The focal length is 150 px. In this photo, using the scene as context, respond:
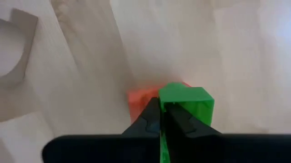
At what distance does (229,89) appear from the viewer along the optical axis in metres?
0.18

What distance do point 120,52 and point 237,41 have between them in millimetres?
131

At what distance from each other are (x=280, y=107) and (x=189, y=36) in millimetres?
161

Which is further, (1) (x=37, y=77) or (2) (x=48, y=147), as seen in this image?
(1) (x=37, y=77)

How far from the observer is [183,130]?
62mm

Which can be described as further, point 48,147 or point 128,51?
point 128,51

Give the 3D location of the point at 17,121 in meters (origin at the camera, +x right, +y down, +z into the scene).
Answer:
(-0.134, 0.041, 0.153)

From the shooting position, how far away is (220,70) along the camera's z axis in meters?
0.17

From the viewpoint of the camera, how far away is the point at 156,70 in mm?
162

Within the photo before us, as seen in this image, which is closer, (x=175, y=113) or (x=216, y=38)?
(x=175, y=113)

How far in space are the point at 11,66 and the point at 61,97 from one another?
0.05 meters

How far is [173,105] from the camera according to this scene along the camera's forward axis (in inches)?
3.50

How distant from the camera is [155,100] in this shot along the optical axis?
9.9 cm

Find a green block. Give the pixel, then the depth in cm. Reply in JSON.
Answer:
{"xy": [188, 103], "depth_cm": 9.5}

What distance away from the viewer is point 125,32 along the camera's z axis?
0.15 m

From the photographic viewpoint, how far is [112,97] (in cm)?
16.2

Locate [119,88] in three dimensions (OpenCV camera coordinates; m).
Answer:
(-0.028, 0.008, 0.161)

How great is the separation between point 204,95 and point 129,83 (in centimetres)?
8.3
